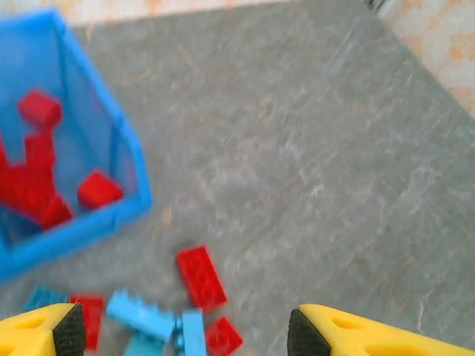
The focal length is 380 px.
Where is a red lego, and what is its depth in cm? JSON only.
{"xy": [196, 265], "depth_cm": 39.2}
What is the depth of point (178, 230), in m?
0.430
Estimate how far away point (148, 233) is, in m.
0.422
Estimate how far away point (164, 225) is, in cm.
43.0
